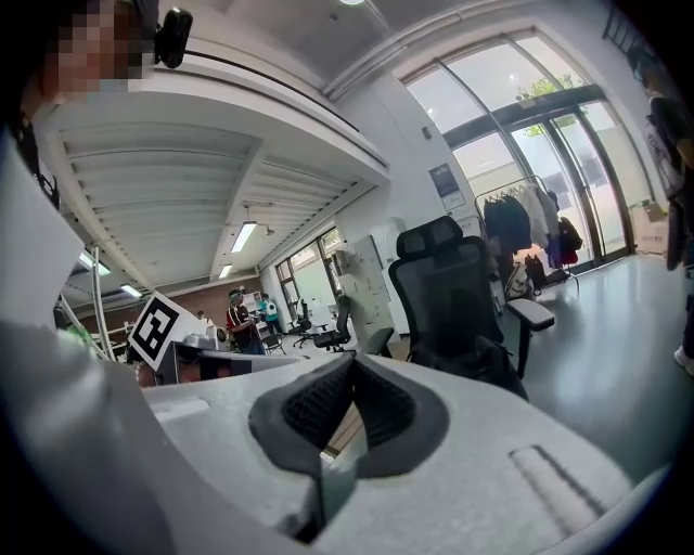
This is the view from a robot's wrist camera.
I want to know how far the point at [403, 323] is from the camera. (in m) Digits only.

2.28

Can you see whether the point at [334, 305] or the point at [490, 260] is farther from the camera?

point at [334, 305]

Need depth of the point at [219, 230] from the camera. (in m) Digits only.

2.57

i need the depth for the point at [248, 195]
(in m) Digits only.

2.10

